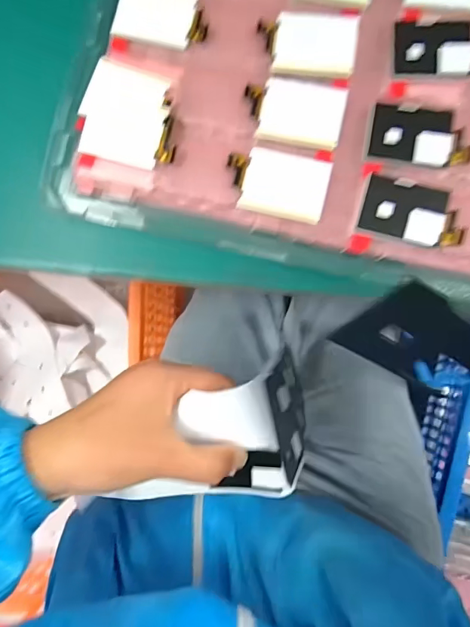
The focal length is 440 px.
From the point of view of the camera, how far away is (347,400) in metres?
0.46

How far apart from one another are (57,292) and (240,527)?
2.151 ft

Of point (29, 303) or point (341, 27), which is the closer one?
point (341, 27)

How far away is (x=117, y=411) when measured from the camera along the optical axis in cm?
24.0

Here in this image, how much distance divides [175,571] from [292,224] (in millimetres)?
269

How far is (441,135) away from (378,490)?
0.31 m

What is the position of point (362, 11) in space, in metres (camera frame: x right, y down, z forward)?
(0.075, -0.178, 0.260)

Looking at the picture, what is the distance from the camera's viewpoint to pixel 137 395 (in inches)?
9.67

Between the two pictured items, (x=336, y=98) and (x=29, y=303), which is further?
(x=29, y=303)

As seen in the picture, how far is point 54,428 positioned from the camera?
236mm

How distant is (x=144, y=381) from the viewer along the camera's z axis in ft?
0.82

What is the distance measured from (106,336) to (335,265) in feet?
2.31

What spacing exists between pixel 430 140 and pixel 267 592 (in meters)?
0.32

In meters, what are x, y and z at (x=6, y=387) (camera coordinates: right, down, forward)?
(-0.466, 0.152, 0.905)

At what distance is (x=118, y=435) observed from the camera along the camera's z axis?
0.23m

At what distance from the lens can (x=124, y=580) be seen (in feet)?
1.13

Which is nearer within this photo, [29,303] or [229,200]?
[229,200]

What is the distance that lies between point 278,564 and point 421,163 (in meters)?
0.29

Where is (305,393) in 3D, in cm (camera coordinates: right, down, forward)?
(7.4, 8.5, 46.7)

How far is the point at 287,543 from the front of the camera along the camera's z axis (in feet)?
1.10

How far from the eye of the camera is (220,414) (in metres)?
0.26
